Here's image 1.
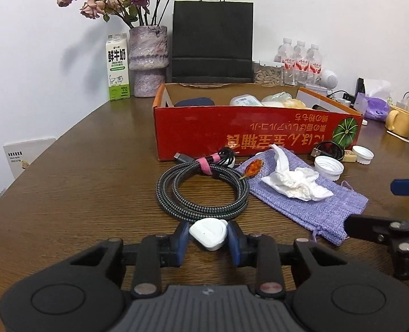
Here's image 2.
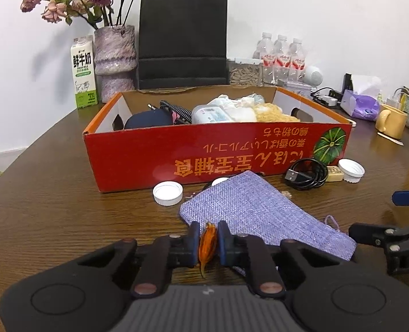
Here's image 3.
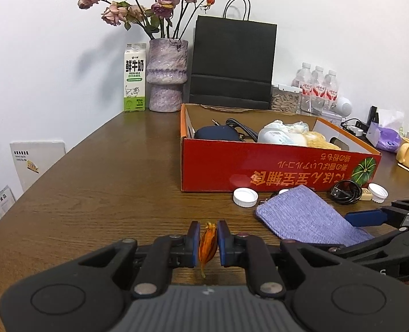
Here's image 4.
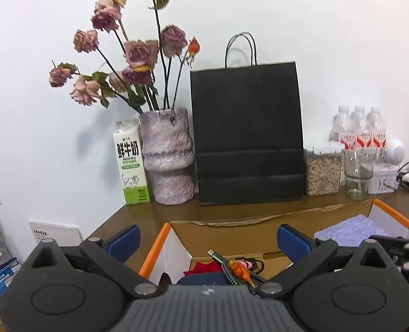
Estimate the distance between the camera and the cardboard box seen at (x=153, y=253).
22.0cm
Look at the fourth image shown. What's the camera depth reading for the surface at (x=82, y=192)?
73.8cm
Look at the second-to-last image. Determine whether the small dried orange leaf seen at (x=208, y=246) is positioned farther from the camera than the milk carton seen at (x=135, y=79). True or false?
False
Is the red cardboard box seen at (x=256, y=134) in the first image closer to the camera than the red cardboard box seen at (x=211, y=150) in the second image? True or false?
False
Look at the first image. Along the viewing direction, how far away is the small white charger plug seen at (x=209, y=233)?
15.2cm
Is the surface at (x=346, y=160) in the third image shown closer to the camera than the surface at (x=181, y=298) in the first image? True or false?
False
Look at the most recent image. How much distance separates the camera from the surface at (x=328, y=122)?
54.2cm
